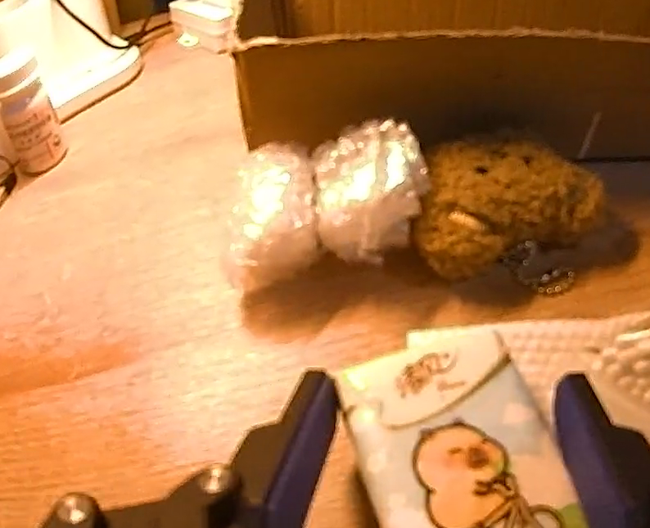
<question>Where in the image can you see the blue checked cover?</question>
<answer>I can't answer that: there isn't a blue checked cover in the photo.</answer>
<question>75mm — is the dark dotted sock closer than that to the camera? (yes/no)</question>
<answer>This photo doesn't show any dark dotted sock.</answer>
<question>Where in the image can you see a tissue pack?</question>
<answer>(467, 476)</answer>
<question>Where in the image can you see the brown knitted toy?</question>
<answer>(503, 214)</answer>
